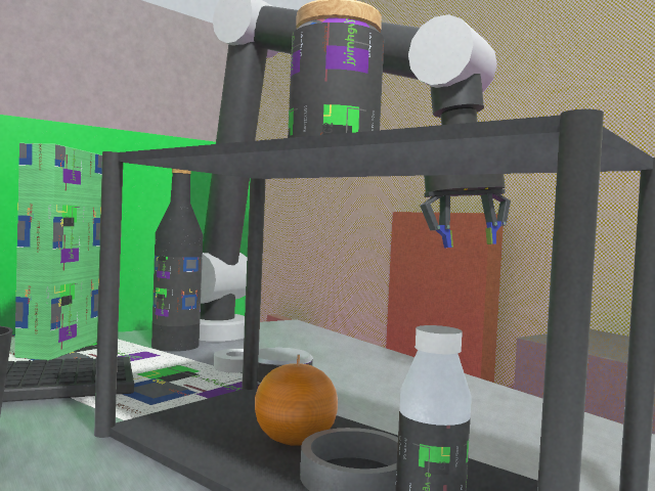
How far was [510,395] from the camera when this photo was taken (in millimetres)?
736

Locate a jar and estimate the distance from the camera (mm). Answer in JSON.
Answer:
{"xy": [336, 69], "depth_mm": 433}

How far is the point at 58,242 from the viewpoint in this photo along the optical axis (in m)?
0.81

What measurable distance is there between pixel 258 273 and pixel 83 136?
709mm

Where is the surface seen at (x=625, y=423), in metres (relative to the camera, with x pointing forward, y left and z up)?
(0.420, -0.223, -0.133)

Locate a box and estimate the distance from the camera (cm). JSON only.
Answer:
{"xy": [57, 250], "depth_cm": 80.8}

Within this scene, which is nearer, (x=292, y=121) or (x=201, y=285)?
(x=292, y=121)

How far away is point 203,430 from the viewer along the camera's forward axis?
1.789 ft

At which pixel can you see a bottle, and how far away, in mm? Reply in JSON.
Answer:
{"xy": [434, 415], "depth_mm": 353}

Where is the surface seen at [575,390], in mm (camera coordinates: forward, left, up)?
(263, -116, -68)

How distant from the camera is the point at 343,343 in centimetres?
101.1

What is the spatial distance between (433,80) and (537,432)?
44.0 cm

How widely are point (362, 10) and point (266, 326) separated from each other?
2.592ft

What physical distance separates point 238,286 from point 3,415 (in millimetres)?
468

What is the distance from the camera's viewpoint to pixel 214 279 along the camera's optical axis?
952 mm

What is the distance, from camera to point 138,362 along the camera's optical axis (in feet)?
2.67

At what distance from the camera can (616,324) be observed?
2558 mm

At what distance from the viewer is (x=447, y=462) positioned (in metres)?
0.35

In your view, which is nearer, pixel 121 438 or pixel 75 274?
pixel 121 438

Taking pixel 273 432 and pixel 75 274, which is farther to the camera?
pixel 75 274
